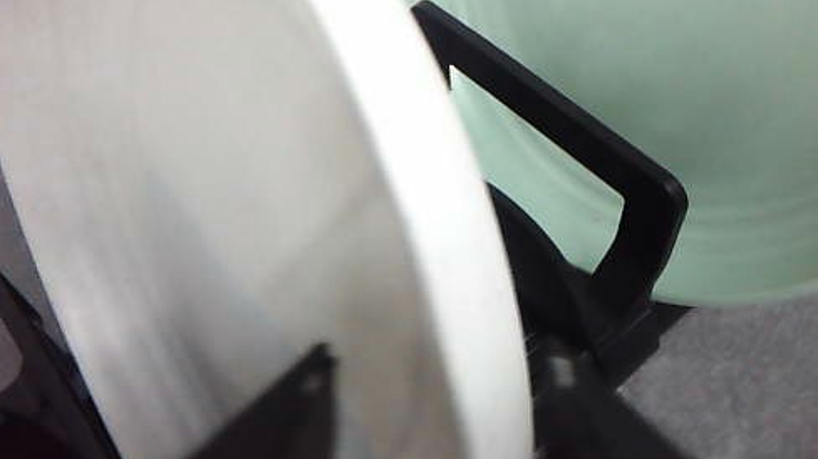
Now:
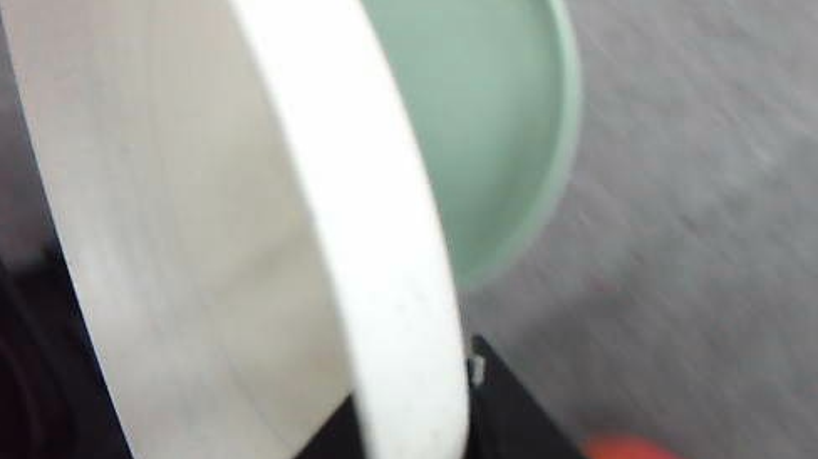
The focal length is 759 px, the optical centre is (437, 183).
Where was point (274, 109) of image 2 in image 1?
moved
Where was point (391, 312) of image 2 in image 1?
moved
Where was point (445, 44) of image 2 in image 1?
out of view
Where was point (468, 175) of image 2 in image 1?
[806, 57]
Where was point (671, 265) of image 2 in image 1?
out of view
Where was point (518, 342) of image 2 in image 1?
out of view
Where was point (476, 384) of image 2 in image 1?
on the gripper
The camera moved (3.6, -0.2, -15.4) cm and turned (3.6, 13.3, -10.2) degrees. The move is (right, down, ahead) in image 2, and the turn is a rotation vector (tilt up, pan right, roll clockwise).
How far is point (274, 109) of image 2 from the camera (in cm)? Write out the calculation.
Same point in image 1: it moved, so can't triangulate
Depth by eye: about 7.0 cm
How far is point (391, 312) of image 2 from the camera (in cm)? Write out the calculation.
Same point in image 1: it moved, so can't triangulate
Depth by eye: about 7.6 cm
